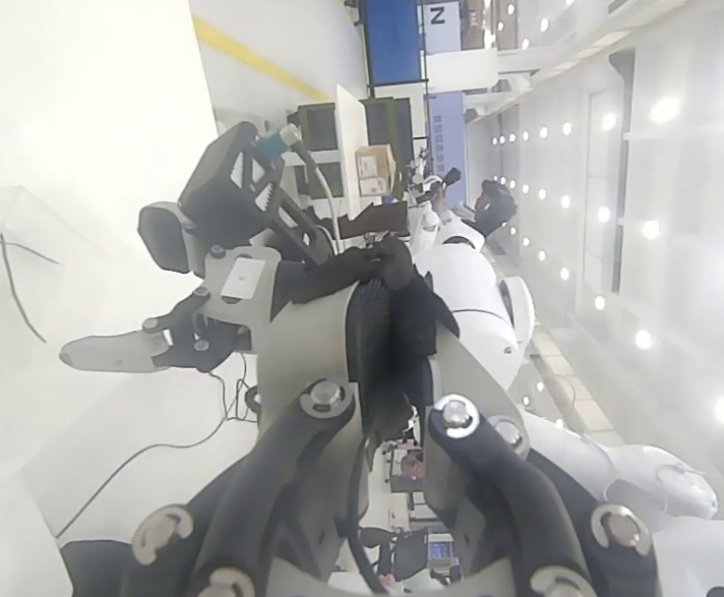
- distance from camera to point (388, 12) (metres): 5.461
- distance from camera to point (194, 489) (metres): 1.780
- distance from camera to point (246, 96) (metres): 2.517
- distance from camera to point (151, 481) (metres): 1.559
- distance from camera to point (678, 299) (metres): 4.861
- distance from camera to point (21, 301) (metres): 0.360
